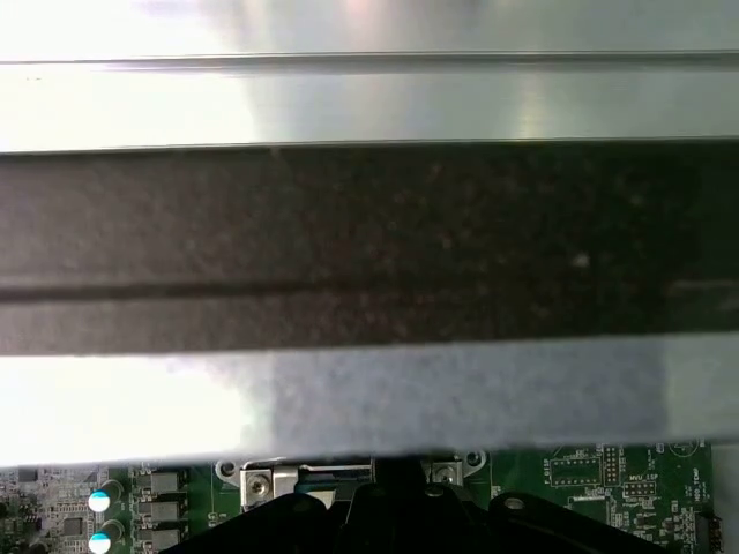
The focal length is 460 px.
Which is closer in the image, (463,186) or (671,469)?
(463,186)

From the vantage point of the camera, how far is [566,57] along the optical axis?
20.7 cm

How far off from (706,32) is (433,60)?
12.7 cm

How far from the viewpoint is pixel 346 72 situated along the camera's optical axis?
205 mm

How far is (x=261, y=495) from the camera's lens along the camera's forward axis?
168 millimetres

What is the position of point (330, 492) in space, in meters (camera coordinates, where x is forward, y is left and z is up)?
(0.167, 0.014, -0.077)

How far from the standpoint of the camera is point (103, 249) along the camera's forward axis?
0.03m

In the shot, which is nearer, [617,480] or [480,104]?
[617,480]

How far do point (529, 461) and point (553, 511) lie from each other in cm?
9.1

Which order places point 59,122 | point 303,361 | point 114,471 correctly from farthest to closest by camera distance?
point 59,122 > point 114,471 > point 303,361

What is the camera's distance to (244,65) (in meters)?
0.20

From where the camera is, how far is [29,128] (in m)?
0.20

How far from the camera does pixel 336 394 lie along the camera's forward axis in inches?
1.10

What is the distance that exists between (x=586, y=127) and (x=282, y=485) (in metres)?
0.20

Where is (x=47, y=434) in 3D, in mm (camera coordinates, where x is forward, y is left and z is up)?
(27, 19, -9)

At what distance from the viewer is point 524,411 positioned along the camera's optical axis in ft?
0.09

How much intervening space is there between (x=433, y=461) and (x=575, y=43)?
0.636 ft
